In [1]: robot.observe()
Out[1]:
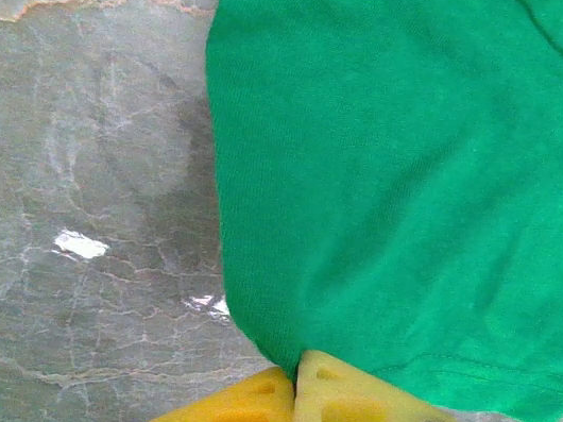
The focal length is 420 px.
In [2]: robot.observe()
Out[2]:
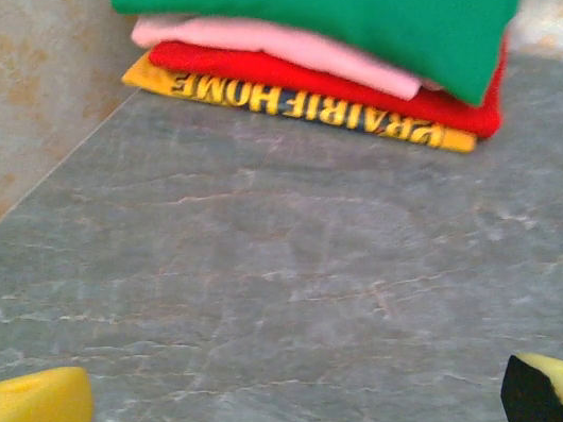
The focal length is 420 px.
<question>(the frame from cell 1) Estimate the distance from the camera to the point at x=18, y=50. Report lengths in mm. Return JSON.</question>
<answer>{"value_mm": 117}</answer>
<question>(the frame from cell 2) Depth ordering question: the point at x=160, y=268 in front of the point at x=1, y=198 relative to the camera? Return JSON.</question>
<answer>{"value": true}</answer>
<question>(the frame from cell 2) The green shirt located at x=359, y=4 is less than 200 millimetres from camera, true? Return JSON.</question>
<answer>{"value": false}</answer>
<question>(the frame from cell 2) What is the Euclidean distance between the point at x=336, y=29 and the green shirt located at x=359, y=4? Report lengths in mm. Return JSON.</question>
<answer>{"value_mm": 23}</answer>
